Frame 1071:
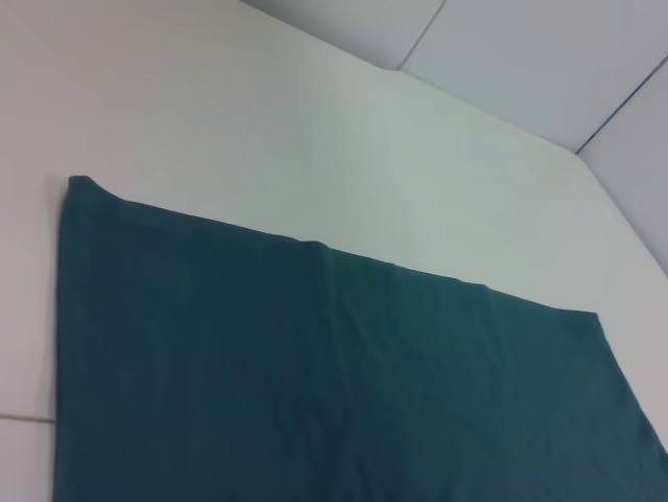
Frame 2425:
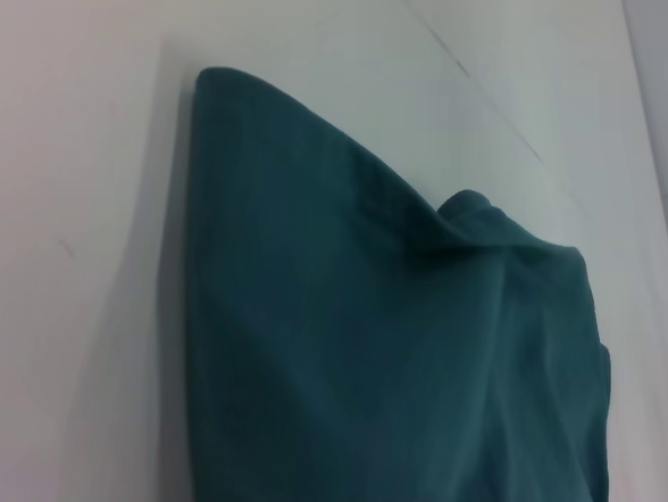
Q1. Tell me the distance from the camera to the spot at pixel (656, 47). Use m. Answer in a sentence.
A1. Its depth is about 1.034 metres.

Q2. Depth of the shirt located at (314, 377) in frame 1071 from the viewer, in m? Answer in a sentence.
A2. The camera is 0.407 metres from the shirt located at (314, 377) in frame 1071.

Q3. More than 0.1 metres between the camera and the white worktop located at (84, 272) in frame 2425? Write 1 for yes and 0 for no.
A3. 1

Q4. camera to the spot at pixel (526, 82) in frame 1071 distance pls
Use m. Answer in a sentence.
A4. The camera is 0.945 metres from the spot at pixel (526, 82) in frame 1071.

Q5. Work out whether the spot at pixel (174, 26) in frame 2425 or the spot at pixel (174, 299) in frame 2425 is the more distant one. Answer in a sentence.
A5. The farther one is the spot at pixel (174, 26) in frame 2425.

